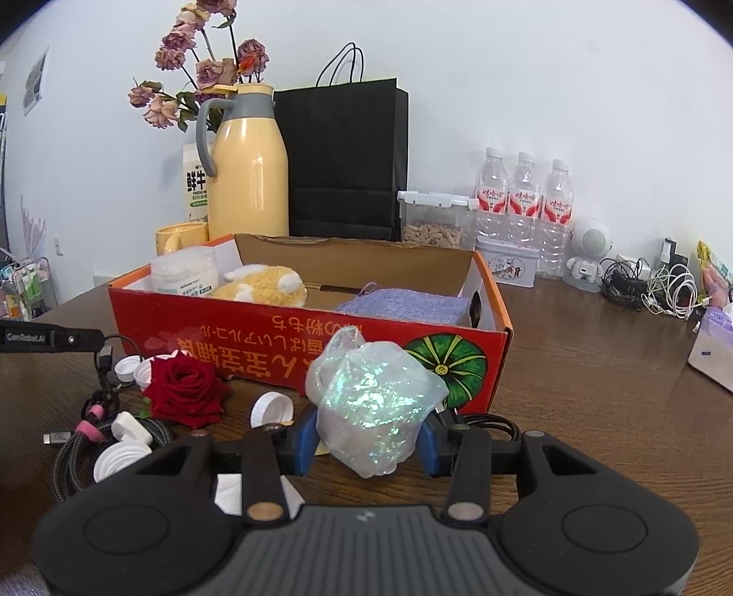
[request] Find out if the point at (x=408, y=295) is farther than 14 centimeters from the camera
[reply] yes
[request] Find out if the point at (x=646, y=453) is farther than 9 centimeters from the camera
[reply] yes
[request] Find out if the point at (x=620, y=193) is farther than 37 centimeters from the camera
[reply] yes
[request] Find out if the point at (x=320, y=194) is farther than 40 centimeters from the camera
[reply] yes
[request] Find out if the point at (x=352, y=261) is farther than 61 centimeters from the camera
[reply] no
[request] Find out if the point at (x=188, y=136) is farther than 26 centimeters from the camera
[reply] yes
